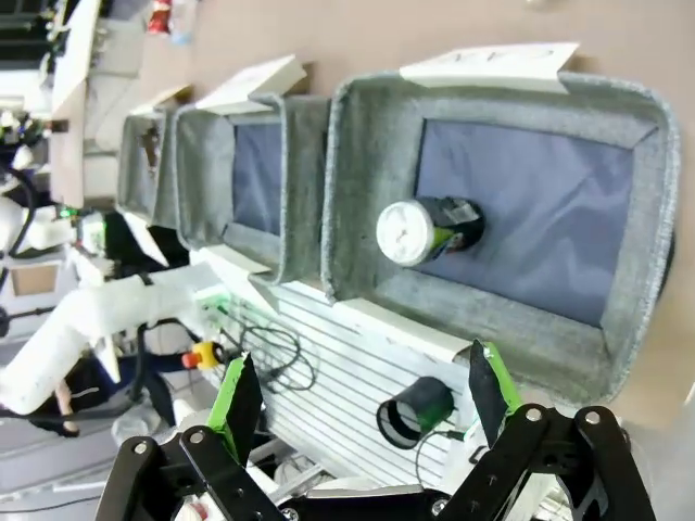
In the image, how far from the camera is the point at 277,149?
540 millimetres

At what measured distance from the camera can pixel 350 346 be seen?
2.271ft

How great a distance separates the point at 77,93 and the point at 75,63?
0.680 feet

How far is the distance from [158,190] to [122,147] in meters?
0.295

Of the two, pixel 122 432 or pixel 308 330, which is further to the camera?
pixel 122 432

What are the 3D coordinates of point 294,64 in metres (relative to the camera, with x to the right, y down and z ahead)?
(-0.068, -0.259, 0.457)

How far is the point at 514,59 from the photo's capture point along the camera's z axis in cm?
24.5

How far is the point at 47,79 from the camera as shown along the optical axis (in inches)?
141.16

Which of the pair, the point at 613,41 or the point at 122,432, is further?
the point at 122,432

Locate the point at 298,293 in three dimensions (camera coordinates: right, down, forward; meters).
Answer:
(-0.097, 0.052, 0.768)

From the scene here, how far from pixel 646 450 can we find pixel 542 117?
1.094 feet

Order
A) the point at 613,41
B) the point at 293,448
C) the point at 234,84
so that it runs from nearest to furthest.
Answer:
the point at 613,41 → the point at 234,84 → the point at 293,448

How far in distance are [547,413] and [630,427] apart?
308 mm

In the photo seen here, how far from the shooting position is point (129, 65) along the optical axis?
243.7 cm

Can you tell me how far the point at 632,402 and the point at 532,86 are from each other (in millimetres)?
292

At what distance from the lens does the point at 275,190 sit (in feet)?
1.833

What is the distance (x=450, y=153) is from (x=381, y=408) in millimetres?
377

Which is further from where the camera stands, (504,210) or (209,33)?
(209,33)

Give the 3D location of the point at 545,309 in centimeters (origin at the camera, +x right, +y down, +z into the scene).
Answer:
(18.3, 3.9, 33.3)

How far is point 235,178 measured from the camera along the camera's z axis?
0.619 meters

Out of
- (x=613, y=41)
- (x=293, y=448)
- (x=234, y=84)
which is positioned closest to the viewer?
(x=613, y=41)

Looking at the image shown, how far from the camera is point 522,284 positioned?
0.346 m

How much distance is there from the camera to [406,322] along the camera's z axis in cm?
35.1
